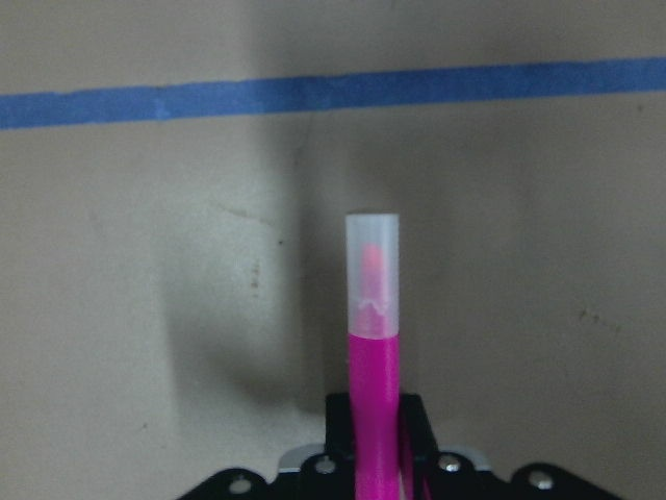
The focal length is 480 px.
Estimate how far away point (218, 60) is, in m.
0.143
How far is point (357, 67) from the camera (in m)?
0.145
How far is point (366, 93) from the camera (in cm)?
14.6
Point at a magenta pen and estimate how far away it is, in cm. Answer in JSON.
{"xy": [370, 231], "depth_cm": 13.6}
